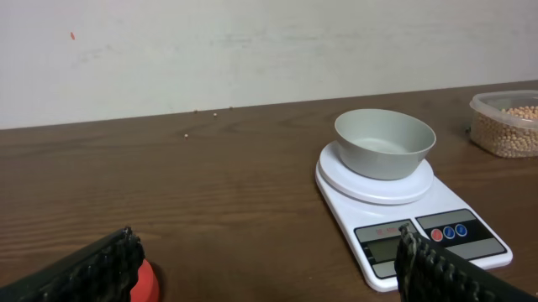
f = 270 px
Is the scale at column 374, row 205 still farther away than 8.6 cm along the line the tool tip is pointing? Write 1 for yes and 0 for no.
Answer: 1
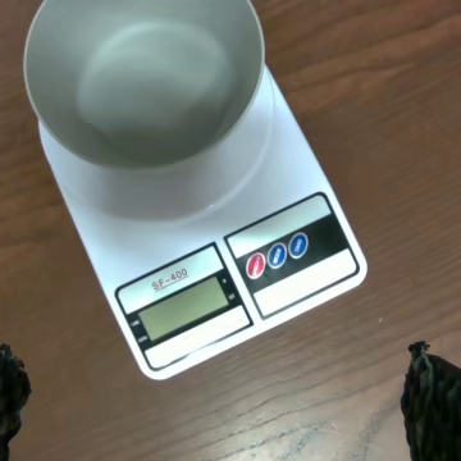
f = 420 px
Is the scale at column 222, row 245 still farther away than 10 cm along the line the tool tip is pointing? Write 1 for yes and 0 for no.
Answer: 1
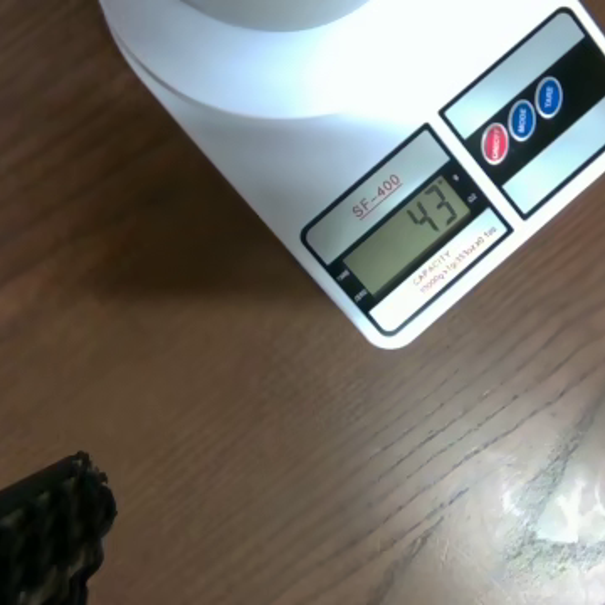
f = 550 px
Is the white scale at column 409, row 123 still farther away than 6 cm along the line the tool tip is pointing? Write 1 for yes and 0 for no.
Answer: 1
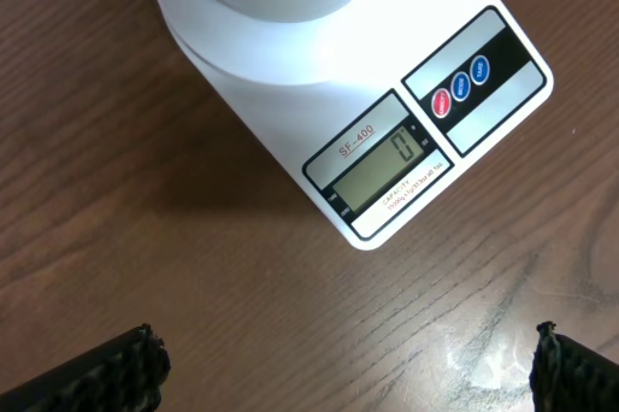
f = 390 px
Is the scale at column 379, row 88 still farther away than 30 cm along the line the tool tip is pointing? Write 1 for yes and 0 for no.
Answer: 0
